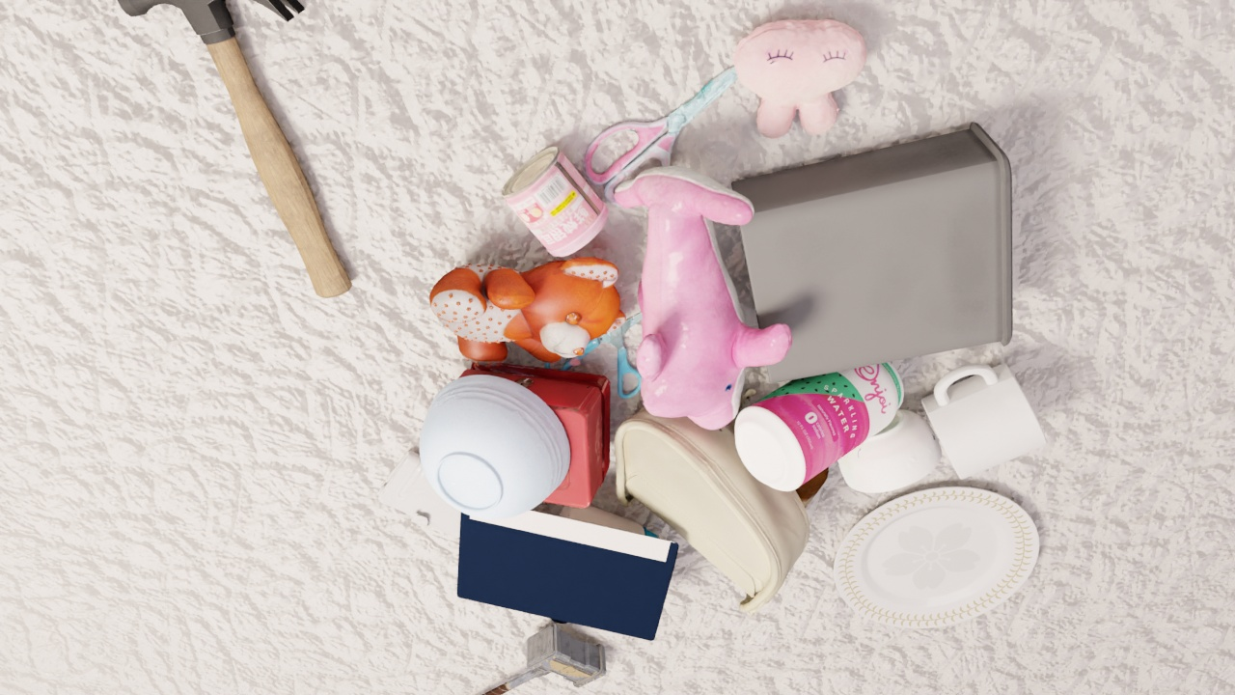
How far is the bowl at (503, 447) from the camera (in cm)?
84.5
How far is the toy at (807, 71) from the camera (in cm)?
74.0
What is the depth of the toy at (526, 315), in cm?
83.5
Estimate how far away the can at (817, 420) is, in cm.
86.4
